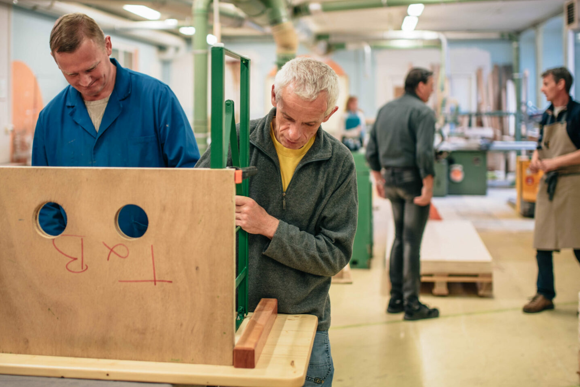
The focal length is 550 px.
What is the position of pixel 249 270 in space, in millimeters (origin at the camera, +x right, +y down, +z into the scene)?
(-109, 207, 1471)

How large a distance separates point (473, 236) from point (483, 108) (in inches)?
353

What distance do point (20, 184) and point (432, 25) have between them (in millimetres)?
11104

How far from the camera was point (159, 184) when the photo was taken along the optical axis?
43.0 inches

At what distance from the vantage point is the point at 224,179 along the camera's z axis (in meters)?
1.07

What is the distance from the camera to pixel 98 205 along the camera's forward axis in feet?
3.64

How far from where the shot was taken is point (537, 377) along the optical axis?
295 cm

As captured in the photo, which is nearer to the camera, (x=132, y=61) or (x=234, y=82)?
(x=132, y=61)

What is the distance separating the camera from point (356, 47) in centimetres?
1232

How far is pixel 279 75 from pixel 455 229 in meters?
3.97

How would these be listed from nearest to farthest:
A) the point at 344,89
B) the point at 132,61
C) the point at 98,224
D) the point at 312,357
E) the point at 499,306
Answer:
the point at 98,224 → the point at 312,357 → the point at 499,306 → the point at 132,61 → the point at 344,89

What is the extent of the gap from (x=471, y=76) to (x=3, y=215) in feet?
43.1

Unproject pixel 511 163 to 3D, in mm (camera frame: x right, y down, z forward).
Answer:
(5003, -680, 12534)

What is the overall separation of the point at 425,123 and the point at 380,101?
33.6 ft

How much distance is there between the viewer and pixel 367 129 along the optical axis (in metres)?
13.1

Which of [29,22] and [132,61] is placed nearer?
[29,22]

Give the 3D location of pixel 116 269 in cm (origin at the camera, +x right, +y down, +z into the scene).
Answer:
(-36, 16, 112)

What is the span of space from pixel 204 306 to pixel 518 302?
3586mm

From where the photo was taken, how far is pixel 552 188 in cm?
370

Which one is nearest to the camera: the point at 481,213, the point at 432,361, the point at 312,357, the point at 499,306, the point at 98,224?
the point at 98,224

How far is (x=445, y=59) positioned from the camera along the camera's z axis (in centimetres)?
1075

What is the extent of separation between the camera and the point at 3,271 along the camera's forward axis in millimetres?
1147

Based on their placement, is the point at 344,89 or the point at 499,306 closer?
the point at 499,306
